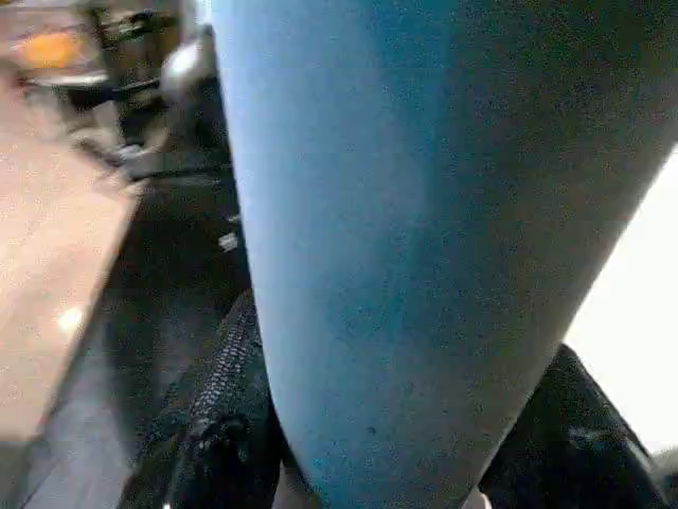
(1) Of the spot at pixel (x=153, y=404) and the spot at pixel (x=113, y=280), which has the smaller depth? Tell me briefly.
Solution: The spot at pixel (x=153, y=404).
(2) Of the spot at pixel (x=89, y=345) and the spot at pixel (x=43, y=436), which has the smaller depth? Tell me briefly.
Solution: The spot at pixel (x=43, y=436).
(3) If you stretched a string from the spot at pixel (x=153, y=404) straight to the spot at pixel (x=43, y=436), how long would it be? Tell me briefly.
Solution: Roughly 1.3 inches.
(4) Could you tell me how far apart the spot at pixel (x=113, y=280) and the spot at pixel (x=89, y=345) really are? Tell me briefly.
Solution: Close to 1.5 inches.
